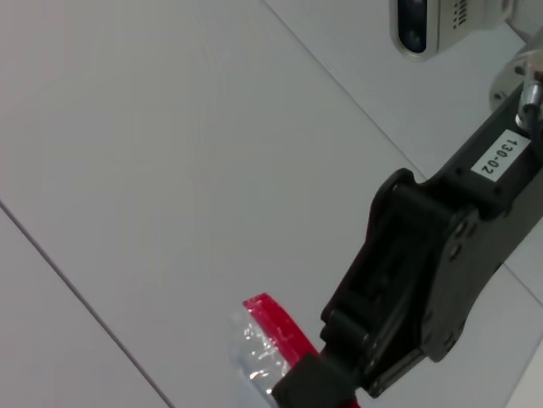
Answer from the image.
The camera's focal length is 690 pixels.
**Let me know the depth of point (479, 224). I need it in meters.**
about 0.221 m

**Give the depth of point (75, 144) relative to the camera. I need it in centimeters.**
about 50.7 cm

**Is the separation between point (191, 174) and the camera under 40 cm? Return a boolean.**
false

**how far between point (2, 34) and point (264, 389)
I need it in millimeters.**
about 401 mm

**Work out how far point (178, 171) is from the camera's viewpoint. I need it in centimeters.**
about 54.2 cm

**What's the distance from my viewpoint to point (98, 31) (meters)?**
about 0.561 m

